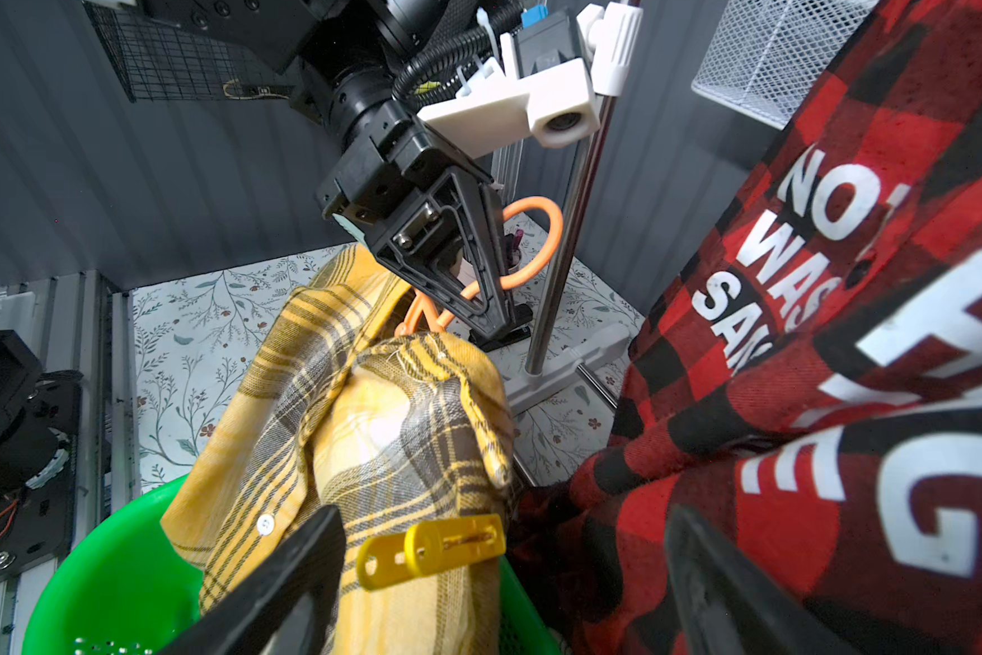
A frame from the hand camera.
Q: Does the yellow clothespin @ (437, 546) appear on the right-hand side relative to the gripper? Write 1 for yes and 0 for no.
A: 0
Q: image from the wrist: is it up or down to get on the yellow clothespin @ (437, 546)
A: down
